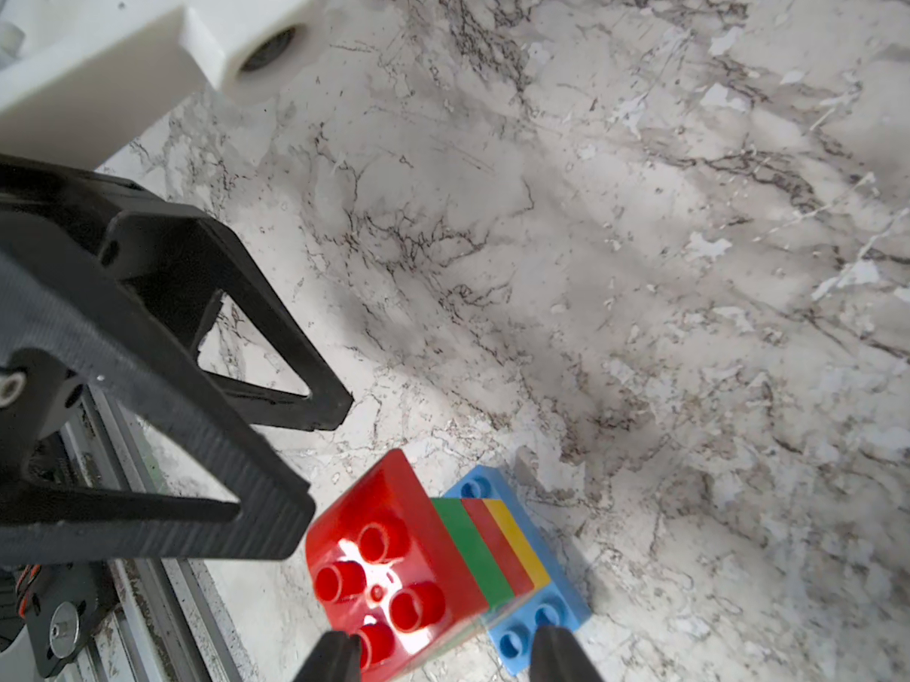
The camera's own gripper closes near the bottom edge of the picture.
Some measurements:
The metal rail at (141, 631) lies roughly two hundred seventy-five millimetres from the fingertips.
